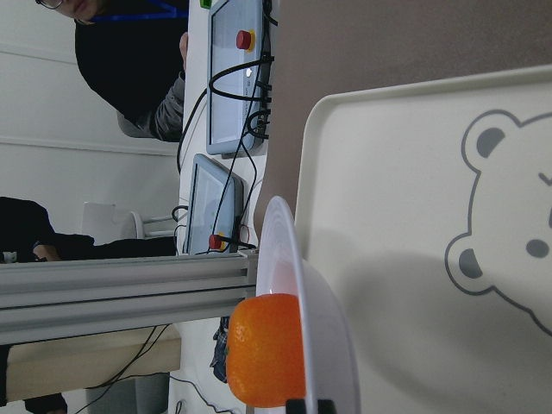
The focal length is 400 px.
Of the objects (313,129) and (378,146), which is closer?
(378,146)

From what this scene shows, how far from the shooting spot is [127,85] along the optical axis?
1.251m

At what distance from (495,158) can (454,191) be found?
3.0 cm

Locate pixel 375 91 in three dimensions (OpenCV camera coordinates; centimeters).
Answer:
(7.0, -8.1, 28.3)

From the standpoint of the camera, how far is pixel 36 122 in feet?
6.362

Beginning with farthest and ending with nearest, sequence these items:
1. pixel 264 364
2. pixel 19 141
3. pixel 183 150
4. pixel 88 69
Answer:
1. pixel 19 141
2. pixel 88 69
3. pixel 183 150
4. pixel 264 364

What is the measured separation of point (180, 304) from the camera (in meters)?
0.397

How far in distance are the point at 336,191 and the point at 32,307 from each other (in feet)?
0.895

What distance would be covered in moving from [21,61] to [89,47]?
97.7 centimetres

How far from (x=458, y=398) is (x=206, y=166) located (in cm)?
66.9

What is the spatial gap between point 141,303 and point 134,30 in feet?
3.475

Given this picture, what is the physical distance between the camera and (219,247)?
2.429 feet

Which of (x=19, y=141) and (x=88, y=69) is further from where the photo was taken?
(x=19, y=141)

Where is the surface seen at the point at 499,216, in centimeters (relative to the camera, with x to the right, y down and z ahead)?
(12.0, 0.6, 21.5)

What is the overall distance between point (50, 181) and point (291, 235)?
6.929 feet

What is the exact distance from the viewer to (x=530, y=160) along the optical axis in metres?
0.202

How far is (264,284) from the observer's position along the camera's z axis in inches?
12.73

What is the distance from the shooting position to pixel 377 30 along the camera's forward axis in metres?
0.299

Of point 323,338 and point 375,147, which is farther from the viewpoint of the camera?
point 375,147

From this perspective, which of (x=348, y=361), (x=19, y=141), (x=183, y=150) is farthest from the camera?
(x=19, y=141)

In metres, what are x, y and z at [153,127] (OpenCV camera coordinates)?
(-0.406, -0.259, 1.315)

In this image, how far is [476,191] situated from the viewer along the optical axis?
0.227 metres

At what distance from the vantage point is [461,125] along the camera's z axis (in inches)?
9.29
